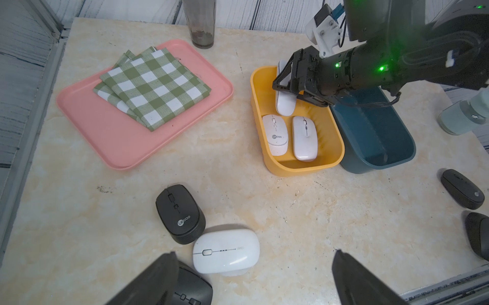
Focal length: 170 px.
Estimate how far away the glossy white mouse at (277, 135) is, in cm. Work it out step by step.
Actual size ≈ 9.2 cm
Edge pixels: (272, 114), (282, 154)
Apparent size = √((282 − 272)² + (154 − 114)²) = 41 px
Depth = focal length × actual size / apparent size = 170 × 9.2 / 41 = 38.1 cm
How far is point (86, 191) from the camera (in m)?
0.285
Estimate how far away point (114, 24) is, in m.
0.427
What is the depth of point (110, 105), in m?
0.341
